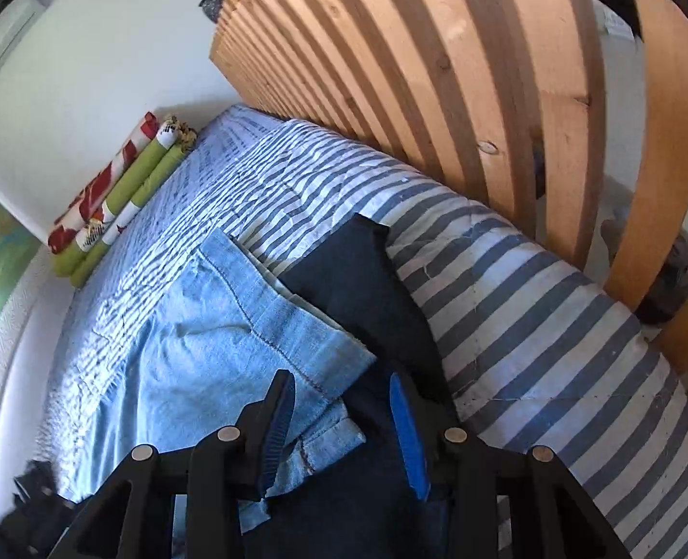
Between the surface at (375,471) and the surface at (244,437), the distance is 88 mm.
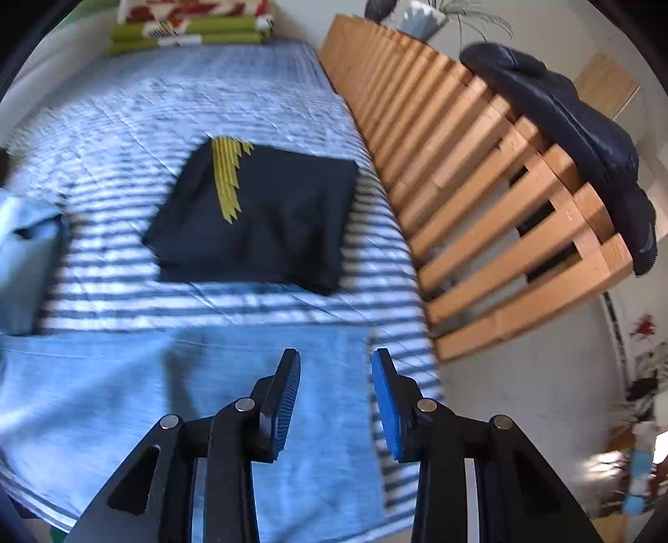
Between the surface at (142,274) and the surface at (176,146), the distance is 258 mm.
